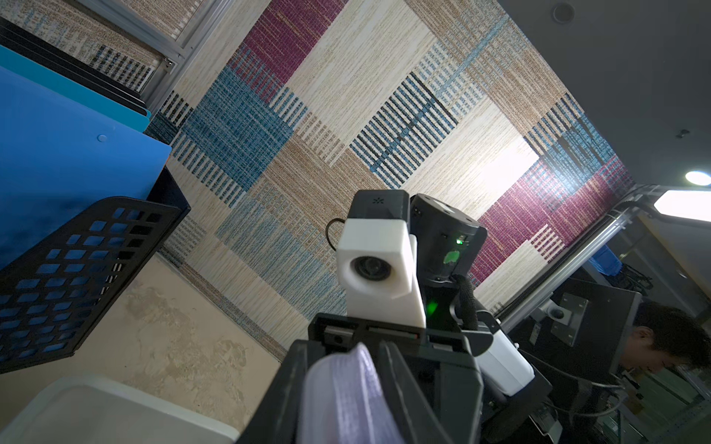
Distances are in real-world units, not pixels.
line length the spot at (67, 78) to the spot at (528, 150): 81 cm
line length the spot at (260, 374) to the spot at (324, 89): 63 cm
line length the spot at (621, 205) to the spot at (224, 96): 98 cm
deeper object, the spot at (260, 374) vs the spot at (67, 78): The spot at (260, 374)
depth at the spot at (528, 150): 58 cm
